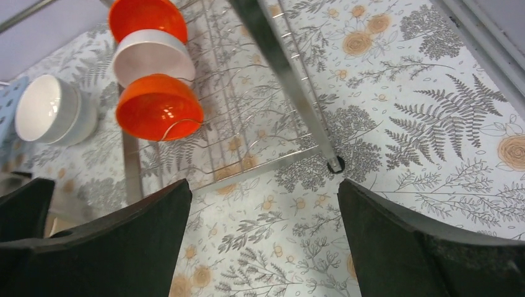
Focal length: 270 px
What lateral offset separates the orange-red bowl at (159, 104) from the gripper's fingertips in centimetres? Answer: Lining my fingers up with the orange-red bowl at (159, 104) takes a sideways move of 14.1 centimeters to the left.
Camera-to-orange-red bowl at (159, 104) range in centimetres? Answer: In this image, the depth of the orange-red bowl at (159, 104) is roughly 35.8 centimeters.
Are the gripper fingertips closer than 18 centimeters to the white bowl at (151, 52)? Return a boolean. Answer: false
